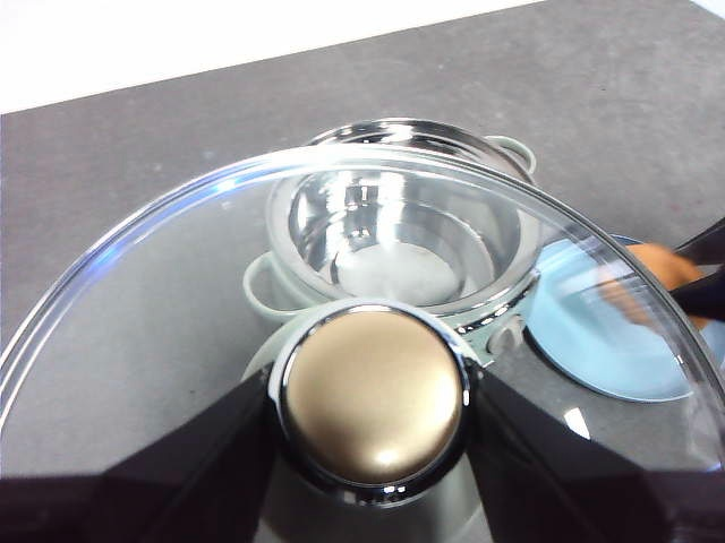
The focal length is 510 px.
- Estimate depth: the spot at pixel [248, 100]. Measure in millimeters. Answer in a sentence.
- The camera sees the spot at pixel [248, 100] at a depth of 764 mm.
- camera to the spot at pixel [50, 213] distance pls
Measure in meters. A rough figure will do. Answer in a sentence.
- The spot at pixel [50, 213] appears at a camera distance of 0.61 m.
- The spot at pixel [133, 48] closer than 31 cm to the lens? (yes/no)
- No.
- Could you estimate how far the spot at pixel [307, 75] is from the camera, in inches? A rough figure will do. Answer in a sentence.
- Along the camera's viewing axis, the spot at pixel [307, 75] is 32 in out.
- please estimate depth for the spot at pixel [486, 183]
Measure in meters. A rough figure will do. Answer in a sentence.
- Measured from the camera, the spot at pixel [486, 183] is 0.19 m away.
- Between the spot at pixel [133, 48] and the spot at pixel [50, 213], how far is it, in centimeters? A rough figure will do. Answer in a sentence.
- The spot at pixel [50, 213] and the spot at pixel [133, 48] sit about 28 cm from each other.
